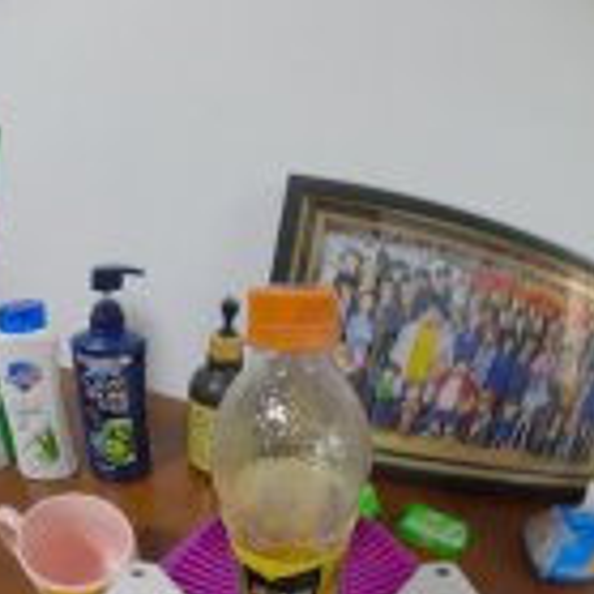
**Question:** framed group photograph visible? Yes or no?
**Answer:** yes

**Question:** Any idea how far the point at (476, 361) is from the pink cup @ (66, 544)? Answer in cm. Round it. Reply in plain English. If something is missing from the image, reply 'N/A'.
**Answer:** It's about 48cm.

